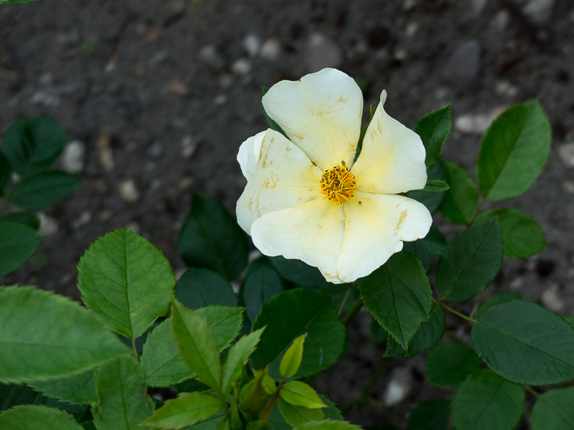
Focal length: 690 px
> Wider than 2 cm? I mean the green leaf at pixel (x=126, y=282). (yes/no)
yes
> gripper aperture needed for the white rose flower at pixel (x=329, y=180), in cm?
7.4 cm
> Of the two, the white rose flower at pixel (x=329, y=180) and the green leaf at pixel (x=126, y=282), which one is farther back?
the white rose flower
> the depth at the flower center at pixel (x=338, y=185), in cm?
26.3 cm
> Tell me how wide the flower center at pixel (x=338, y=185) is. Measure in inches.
0.6 in
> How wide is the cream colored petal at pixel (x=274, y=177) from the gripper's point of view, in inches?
1.4 in
